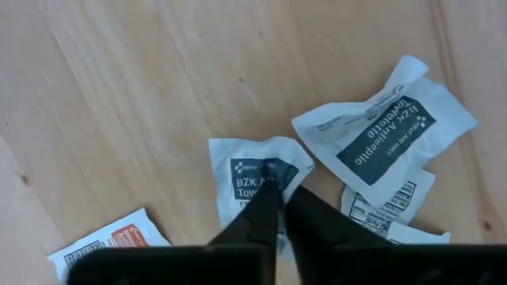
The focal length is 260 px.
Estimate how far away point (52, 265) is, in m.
0.130
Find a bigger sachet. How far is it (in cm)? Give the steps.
Location: (384, 131)
Endpoints: (329, 169), (432, 81)
Span in the image = √((432 - 329)² + (169 - 81)²) = 135 px
Physical span ≈ 5.1 cm
Depth = focal length · physical span / span in the image = 260 · 5.1 / 135 = 9.8 cm
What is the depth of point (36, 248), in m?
0.129
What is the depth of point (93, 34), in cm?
10.5
